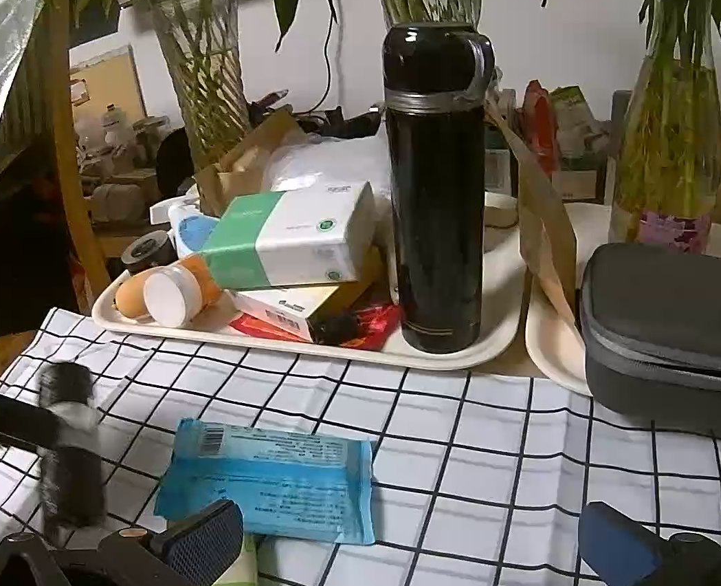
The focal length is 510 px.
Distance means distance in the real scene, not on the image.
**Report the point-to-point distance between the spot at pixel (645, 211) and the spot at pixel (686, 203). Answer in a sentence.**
They're about 4.1 cm apart.

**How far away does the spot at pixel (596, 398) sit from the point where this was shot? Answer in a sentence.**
I'd estimate 30.1 cm.

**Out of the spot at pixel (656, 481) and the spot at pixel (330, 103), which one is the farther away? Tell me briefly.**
Looks like the spot at pixel (330, 103).

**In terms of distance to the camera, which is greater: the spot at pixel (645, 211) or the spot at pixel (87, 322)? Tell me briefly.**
Looks like the spot at pixel (87, 322).

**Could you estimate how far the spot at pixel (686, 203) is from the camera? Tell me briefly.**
Depth: 39.6 cm.

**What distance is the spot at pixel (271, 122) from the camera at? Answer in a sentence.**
I'd say 59.4 cm.

